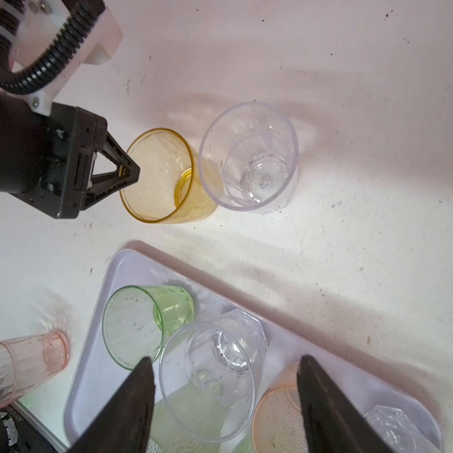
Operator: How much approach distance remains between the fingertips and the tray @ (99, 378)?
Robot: The tray @ (99, 378) is 16.0 centimetres ahead.
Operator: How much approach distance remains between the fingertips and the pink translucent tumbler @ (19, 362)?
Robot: The pink translucent tumbler @ (19, 362) is 15.2 centimetres ahead.
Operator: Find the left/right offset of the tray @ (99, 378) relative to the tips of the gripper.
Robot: Close to 17.3 centimetres to the left.
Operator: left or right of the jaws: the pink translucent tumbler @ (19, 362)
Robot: I'm going with left.
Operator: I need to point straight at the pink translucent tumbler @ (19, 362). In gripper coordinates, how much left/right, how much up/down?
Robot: The alignment correction needed for the pink translucent tumbler @ (19, 362) in the tool frame is 26.4 centimetres to the left and 20.2 centimetres down.
